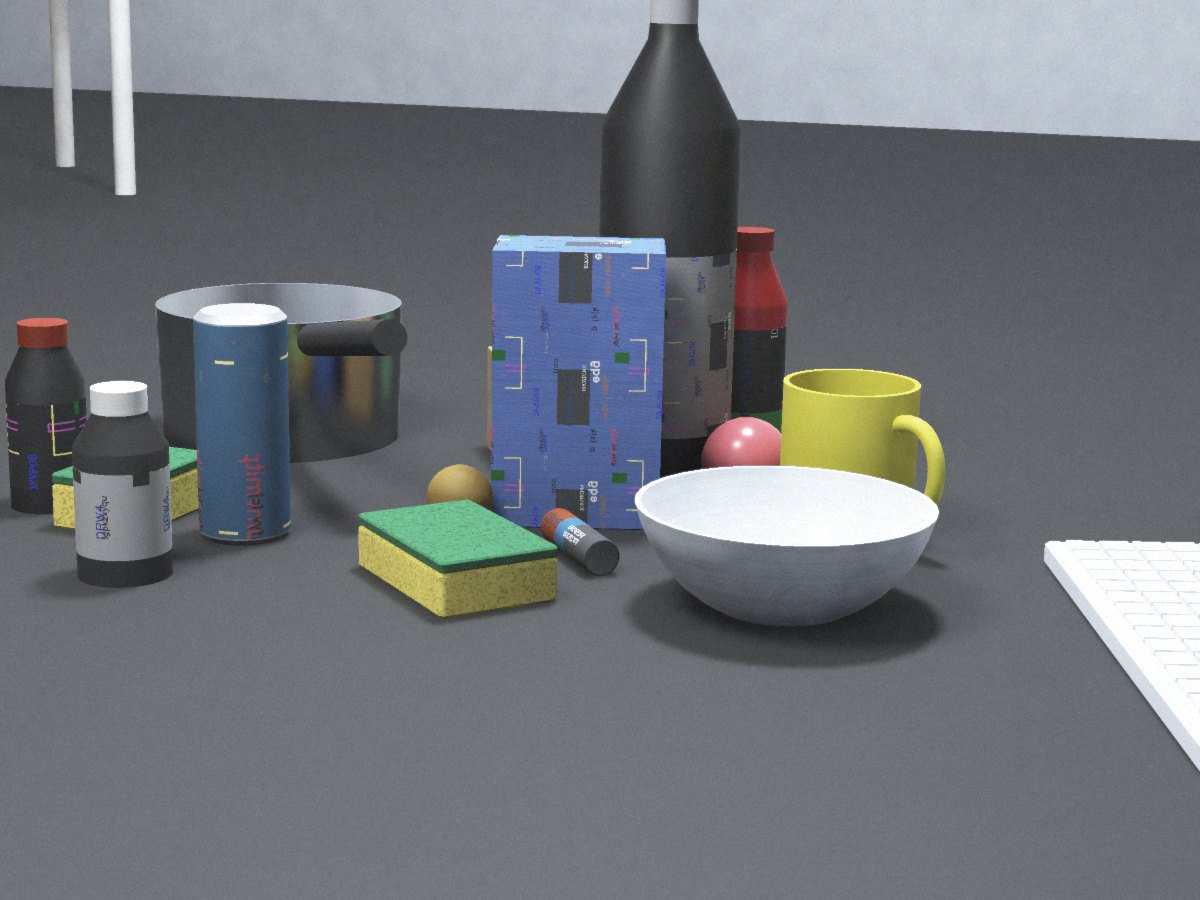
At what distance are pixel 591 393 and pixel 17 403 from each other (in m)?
0.344

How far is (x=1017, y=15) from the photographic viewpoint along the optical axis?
401.7cm

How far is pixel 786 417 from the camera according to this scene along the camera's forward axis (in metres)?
1.208

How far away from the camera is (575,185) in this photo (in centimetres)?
300.6

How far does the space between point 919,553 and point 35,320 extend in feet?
1.821

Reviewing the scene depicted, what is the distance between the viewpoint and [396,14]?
4.433 m

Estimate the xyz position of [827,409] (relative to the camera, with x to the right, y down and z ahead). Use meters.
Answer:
(0.131, -0.023, 1.180)

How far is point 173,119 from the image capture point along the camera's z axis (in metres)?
3.978

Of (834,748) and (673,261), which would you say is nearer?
(834,748)

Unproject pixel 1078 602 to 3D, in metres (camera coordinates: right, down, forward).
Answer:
(0.256, 0.082, 1.093)

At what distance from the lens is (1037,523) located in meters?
1.261

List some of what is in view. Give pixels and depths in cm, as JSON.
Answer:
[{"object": "bowl", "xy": [785, 518], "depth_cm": 115.0}]

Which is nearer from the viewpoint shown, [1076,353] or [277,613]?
[277,613]

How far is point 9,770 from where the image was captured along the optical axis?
85.6 cm

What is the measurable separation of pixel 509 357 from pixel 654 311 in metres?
0.090

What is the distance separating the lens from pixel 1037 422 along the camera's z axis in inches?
60.40

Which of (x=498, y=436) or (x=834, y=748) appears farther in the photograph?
(x=498, y=436)

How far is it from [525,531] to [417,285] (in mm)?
1019
